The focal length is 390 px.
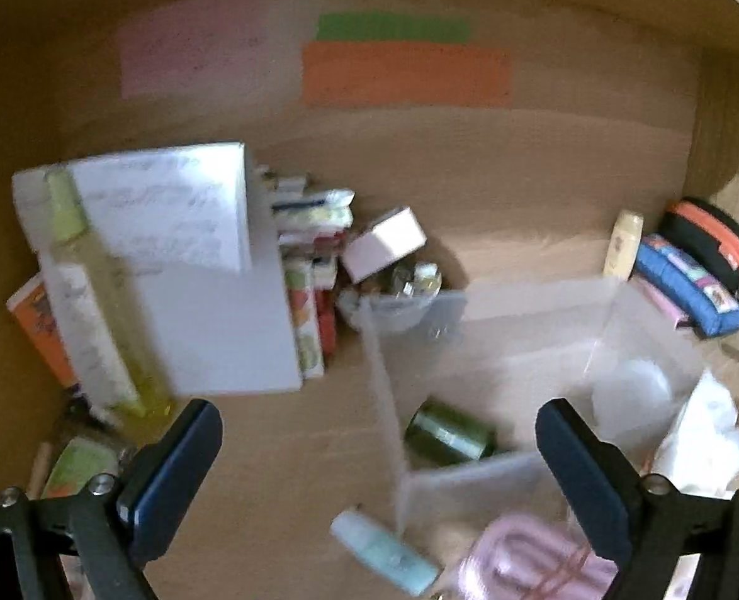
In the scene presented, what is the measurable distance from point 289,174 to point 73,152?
0.238 metres

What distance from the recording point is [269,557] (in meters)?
0.198

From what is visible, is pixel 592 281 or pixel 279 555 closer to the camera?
pixel 279 555

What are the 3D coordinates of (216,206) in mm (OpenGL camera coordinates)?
(-81, 49, -189)

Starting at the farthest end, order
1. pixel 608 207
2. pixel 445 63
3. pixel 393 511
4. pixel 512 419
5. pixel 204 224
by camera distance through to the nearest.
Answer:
pixel 608 207 > pixel 445 63 > pixel 512 419 > pixel 393 511 > pixel 204 224

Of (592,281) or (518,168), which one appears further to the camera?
(518,168)

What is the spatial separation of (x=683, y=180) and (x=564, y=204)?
232 millimetres

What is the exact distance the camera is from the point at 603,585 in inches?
5.68

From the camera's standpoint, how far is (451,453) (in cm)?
23.3

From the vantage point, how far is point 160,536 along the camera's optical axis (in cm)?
6.5

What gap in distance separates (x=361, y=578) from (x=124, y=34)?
47.4cm

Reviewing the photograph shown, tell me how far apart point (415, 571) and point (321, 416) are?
0.490 ft

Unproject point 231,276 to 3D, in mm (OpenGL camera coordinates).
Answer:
(-98, 17, -263)

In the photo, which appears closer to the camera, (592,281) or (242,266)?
(242,266)

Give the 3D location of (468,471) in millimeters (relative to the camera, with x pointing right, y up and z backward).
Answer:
(48, -85, -173)

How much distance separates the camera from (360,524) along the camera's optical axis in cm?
20.7

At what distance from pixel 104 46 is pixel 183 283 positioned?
0.256 m

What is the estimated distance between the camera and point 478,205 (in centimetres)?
40.1

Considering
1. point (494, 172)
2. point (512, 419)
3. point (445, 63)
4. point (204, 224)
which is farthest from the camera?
point (494, 172)

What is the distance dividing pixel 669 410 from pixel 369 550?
0.209 m

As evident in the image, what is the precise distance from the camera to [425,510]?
7.65 inches

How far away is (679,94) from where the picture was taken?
0.337 meters

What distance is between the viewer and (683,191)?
41.5cm
